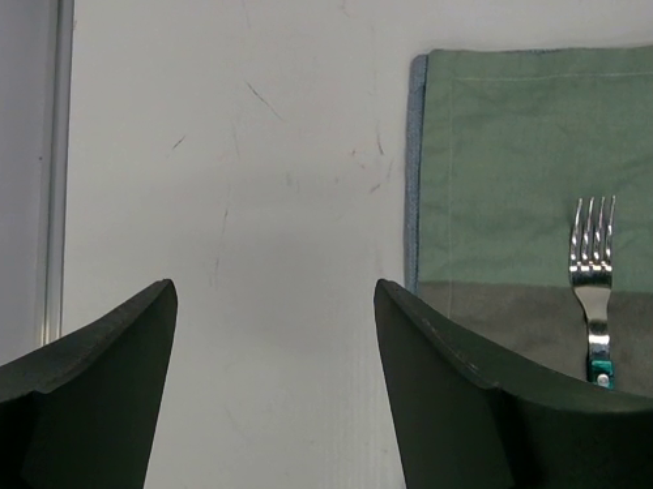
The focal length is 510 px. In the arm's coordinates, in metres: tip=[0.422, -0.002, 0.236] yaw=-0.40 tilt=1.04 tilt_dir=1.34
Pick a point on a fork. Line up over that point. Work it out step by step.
Fork: at (590, 244)
Spot straight below the gripper: (363, 296)
Gap right in the picture ≈ 0.145 m
Gap up in the picture ≈ 0.033 m
Picture right, in the arm's axes = (cos(yaw), sin(yaw)) = (cos(-0.40), sin(-0.40)) = (0.921, -0.389)
Picture up, in the arm's axes = (-sin(yaw), cos(yaw)) = (0.389, 0.921)
Move = gap right · picture right + gap up · picture up = 0.145 · (0.921, -0.389) + 0.033 · (0.389, 0.921) = (0.146, -0.026) m
Target = tip + move = (0.422, -0.002) + (0.146, -0.026) = (0.568, -0.028) m
Length of the move = √(0.146² + (-0.026)²) = 0.148 m
Already lined up (within 0.02 m)? 0.148 ≥ 0.02, so no
